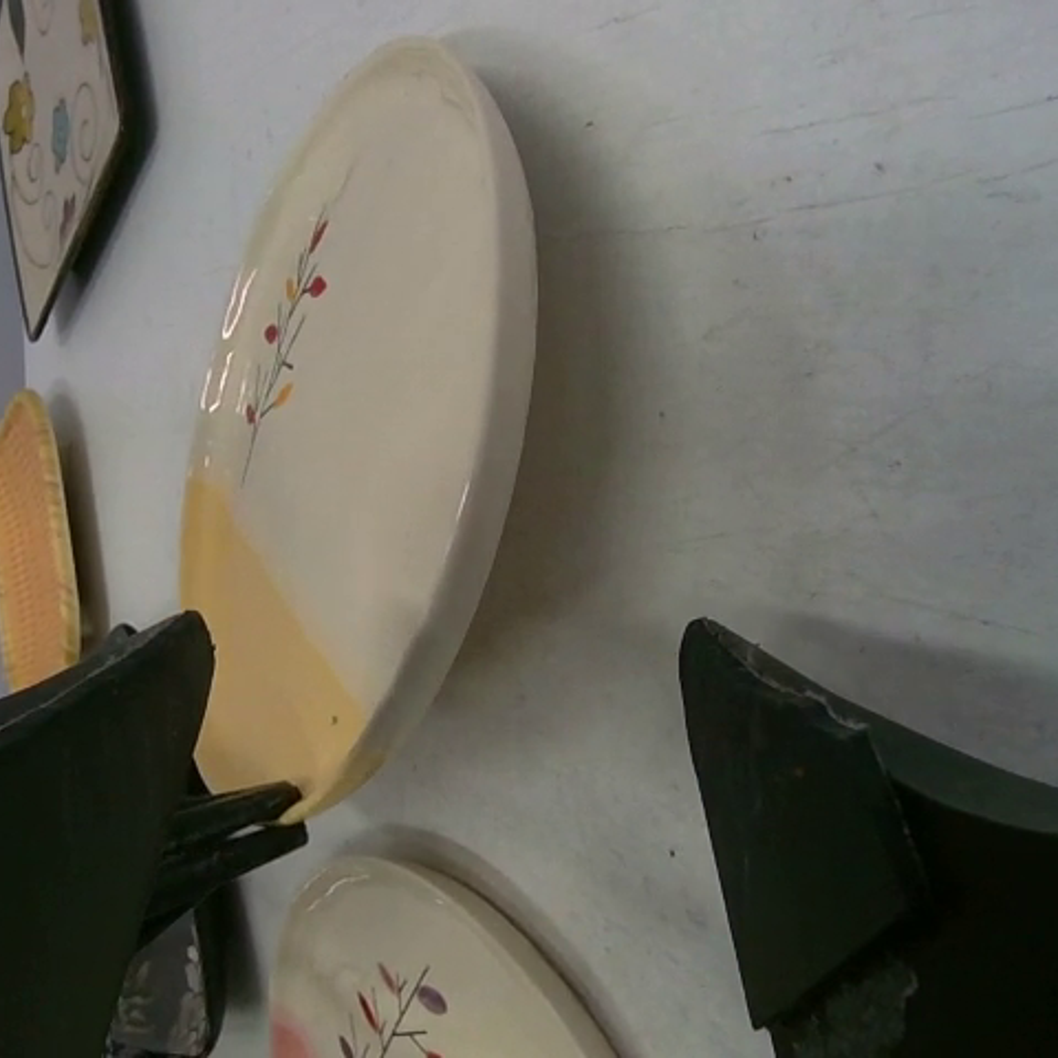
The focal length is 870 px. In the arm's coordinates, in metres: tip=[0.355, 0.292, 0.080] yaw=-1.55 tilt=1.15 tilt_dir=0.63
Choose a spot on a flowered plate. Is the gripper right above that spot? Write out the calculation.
Flowered plate: at (320, 347)
Going straight down, the gripper lands at: (676, 612)
Error right in the picture ≈ -0.110 m
Error up in the picture ≈ 0.068 m
Picture right, in the arm's axes = (cos(yaw), sin(yaw)) = (cos(-1.55), sin(-1.55)) = (0.021, -1.000)
Picture up, in the arm's axes = (-sin(yaw), cos(yaw)) = (1.000, 0.021)
Move = error right × picture right + error up × picture up = -0.110 × (0.021, -1.000) + 0.068 × (1.000, 0.021) = (0.066, 0.111) m
Target = tip + move = (0.355, 0.292) + (0.066, 0.111) = (0.421, 0.403) m
Length of the move = √(0.066² + 0.111²) = 0.129 m
Lined up (within 0.02 m)? 0.129 ≥ 0.02, so no
